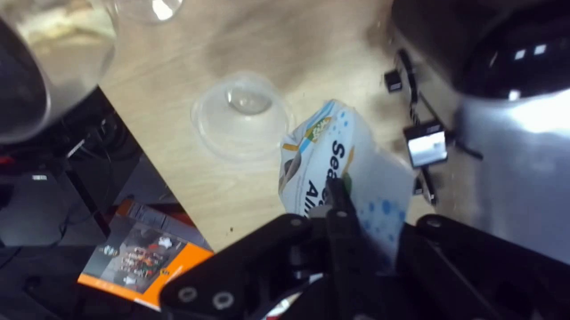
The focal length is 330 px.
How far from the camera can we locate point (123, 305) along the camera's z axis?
204.9 centimetres

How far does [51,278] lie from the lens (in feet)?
6.21

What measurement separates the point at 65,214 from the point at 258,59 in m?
0.34

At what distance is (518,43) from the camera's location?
167mm

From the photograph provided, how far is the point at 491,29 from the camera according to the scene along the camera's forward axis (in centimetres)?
17.6

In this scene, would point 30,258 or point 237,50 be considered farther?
point 30,258

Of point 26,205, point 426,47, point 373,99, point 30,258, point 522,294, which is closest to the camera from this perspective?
point 522,294

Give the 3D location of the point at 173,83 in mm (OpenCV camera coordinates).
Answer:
(-121, -84, 352)

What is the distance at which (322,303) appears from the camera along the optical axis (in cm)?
8.5

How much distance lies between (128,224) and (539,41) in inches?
29.46

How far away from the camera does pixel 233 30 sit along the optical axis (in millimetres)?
318

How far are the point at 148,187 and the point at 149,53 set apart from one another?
57.5 cm

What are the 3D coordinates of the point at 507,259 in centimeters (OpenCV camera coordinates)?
(6.9, 3.0, 10.1)

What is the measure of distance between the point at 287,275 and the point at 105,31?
0.579 feet

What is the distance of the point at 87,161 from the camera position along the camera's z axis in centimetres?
41.1

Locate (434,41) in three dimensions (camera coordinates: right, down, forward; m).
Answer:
(0.102, -0.082, 0.222)

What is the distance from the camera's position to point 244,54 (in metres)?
0.33

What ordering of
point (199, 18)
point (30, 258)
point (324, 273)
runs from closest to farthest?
point (324, 273), point (199, 18), point (30, 258)

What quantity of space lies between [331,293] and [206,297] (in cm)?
3.3

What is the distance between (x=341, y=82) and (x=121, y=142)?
31.7 cm

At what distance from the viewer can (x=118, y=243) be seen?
2.481ft

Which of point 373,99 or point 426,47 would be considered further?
point 373,99

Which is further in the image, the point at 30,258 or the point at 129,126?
the point at 30,258
